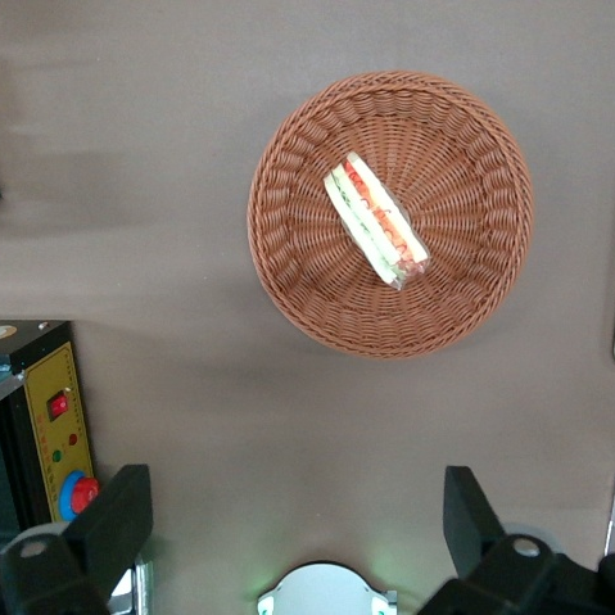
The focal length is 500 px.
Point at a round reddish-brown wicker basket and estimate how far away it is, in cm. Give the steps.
Location: (298, 283)
Opposite edges: (390, 72), (390, 357)
Size in the image = 357 - 72 = 285 px
Real size ~ 29.1 cm
Depth = focal length * real size / size in the image = 500 * 29.1 / 285 = 51.1 cm
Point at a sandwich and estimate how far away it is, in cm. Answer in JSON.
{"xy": [374, 221], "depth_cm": 47.4}
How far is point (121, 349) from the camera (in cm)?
61.6
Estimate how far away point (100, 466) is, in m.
0.67
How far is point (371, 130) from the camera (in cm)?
52.7
